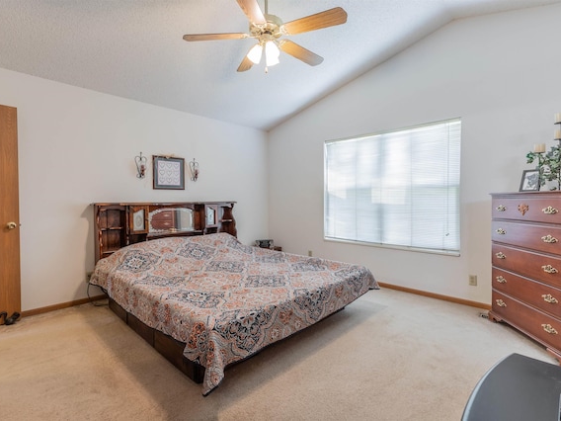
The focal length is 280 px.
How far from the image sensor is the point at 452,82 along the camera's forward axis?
339cm

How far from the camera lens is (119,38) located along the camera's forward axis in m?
2.59

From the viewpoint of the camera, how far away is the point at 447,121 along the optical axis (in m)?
3.43

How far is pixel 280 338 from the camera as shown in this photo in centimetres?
205

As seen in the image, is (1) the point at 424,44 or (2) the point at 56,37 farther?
(1) the point at 424,44

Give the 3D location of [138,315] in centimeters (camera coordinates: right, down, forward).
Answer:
(-116, 86, 226)

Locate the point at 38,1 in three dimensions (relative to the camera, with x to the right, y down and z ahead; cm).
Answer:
(-189, -162, 212)

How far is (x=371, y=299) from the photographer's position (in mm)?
3507

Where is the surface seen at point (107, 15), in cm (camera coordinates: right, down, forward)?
(-148, -166, 234)

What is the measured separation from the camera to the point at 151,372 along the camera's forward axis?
1.99 metres

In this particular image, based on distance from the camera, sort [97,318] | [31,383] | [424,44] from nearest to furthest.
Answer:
[31,383] < [97,318] < [424,44]

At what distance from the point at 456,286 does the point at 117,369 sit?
3.57 meters

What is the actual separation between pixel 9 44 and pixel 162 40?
133 cm

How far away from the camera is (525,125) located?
9.70 feet

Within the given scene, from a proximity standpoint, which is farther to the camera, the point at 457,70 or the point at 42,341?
the point at 457,70

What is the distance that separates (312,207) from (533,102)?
9.60 ft

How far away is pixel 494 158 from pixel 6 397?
4611 mm

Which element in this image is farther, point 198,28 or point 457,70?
point 457,70

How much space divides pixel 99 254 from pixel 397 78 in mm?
4370

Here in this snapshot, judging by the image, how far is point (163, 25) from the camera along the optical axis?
2554mm

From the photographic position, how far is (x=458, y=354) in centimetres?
231

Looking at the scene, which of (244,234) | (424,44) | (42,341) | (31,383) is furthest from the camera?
(244,234)

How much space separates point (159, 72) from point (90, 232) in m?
2.06
